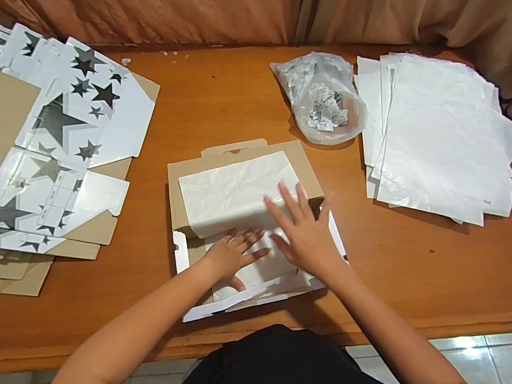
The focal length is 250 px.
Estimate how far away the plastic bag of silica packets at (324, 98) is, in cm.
61.5
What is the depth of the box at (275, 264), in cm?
47.5
